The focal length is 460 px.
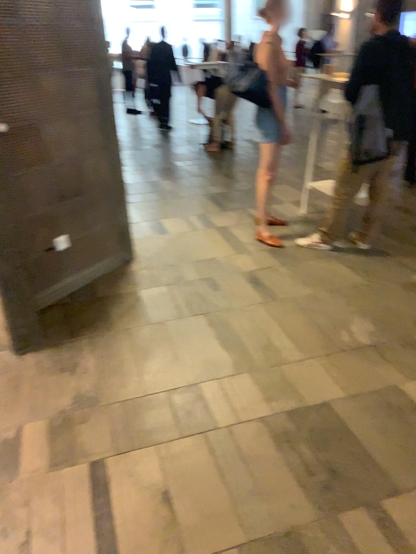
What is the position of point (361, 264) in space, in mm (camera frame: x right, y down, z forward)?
(1118, -50, 3336)

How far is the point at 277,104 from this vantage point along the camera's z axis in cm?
346

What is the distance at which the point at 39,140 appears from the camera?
8.56ft

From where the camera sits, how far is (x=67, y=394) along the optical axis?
217cm

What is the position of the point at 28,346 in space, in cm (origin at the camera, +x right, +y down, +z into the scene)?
(-96, 41, 249)

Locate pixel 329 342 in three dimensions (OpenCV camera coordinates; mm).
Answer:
(655, 381, 2475)

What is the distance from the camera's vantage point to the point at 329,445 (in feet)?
5.99

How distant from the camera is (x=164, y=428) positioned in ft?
6.38

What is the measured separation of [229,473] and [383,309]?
1.51 meters

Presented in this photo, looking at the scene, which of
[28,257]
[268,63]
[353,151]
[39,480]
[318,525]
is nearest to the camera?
[318,525]

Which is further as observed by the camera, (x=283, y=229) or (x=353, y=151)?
(x=283, y=229)

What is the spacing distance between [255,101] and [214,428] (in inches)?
102

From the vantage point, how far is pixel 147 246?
377 centimetres

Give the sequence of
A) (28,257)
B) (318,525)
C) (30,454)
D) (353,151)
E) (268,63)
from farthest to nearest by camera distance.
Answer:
1. (268,63)
2. (353,151)
3. (28,257)
4. (30,454)
5. (318,525)

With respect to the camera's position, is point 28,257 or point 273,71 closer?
point 28,257

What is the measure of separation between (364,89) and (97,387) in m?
2.45

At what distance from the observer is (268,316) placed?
273 cm

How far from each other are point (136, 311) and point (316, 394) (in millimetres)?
1223

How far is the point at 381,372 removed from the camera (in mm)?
2225

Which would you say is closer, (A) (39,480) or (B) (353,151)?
(A) (39,480)

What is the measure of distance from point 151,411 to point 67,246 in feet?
4.51

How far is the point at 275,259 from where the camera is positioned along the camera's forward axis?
11.3ft

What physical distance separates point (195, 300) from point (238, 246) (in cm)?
91
